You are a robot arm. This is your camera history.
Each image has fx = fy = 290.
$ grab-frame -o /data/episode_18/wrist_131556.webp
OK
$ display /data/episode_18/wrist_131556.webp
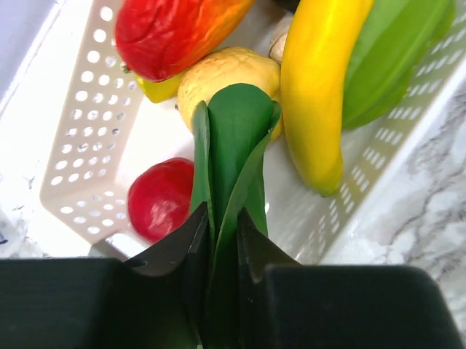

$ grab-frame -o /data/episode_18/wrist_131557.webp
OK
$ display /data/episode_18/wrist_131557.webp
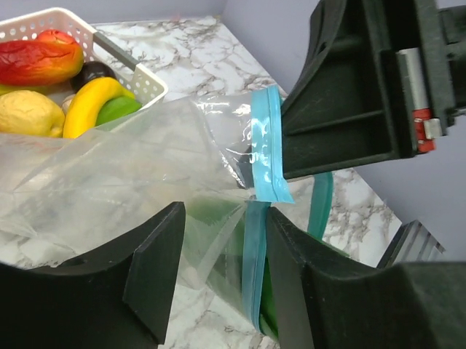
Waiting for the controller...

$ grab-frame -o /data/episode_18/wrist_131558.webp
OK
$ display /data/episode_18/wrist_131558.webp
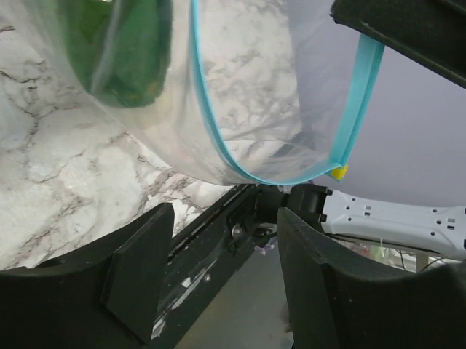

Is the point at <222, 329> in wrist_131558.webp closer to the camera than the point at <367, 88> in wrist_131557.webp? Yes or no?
No
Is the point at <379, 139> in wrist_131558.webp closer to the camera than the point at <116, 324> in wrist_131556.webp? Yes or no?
No
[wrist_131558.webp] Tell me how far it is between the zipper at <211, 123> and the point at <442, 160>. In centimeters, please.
71.1 cm
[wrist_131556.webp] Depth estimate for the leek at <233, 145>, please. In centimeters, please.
13.0 cm
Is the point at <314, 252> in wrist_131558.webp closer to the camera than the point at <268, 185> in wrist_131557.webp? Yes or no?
Yes
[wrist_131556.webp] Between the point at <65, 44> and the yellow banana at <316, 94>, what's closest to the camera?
The yellow banana at <316, 94>
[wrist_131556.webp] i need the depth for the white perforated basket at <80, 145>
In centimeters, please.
23.3 cm
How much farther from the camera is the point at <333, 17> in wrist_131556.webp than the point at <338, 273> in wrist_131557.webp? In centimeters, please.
7.4 cm
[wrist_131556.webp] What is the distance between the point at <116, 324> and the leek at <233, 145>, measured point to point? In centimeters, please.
9.9 cm
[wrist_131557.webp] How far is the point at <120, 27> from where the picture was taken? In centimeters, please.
58.8 cm
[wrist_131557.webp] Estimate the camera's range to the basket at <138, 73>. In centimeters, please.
43.8 cm
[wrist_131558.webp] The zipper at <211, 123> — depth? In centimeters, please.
9.8 cm
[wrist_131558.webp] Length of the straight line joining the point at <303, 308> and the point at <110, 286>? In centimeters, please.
5.7 cm
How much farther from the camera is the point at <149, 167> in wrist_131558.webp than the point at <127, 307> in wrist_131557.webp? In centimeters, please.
29.0 cm
